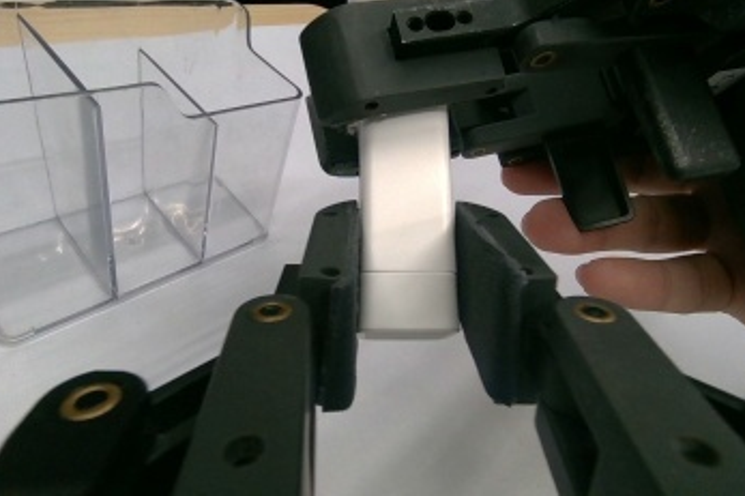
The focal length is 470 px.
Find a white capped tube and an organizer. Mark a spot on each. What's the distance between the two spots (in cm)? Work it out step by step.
White capped tube: at (406, 239), depth ≈ 9.2 cm
Organizer: at (80, 196), depth ≈ 15.1 cm
Difference in the image plane ≈ 10.3 cm
Depth difference = 15.1 − 9.2 = 5.9 cm
Straight-line distance = √(difference in the image plane² + depth difference²) = √(10.3² + 5.9²) = 11.9 cm
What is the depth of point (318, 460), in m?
0.177
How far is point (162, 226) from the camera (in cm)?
18.9
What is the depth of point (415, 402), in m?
0.208
